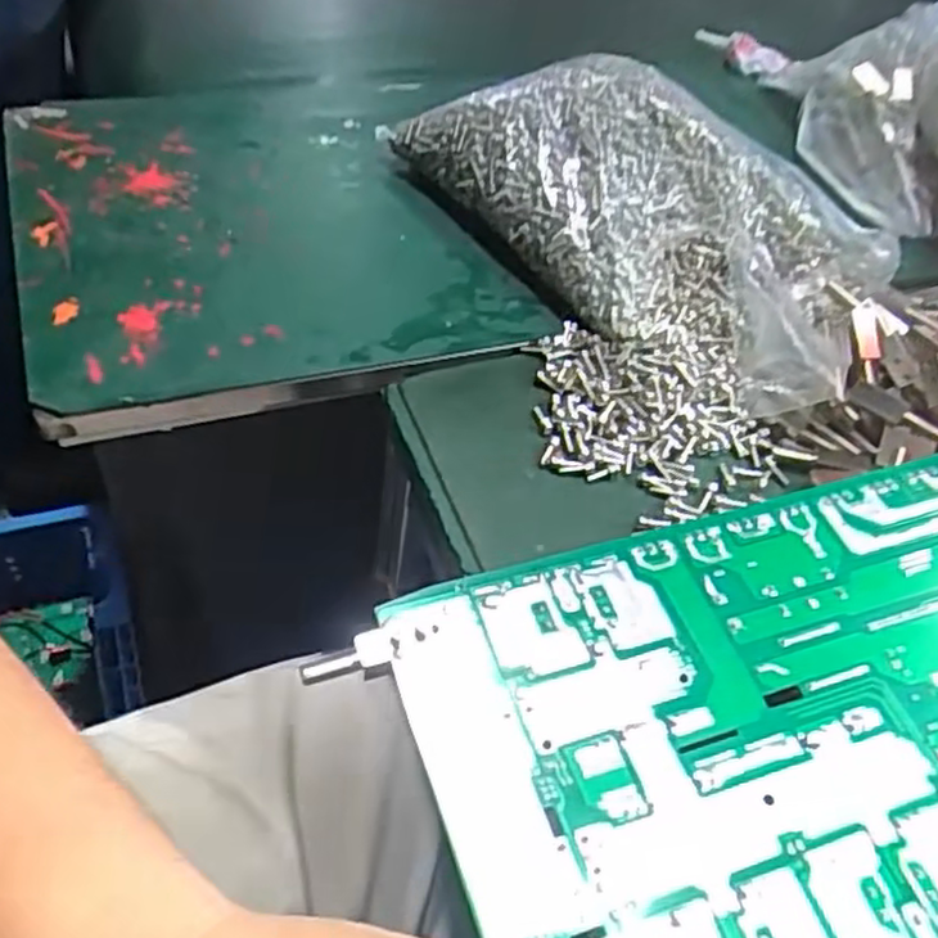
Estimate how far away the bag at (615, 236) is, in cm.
52.6
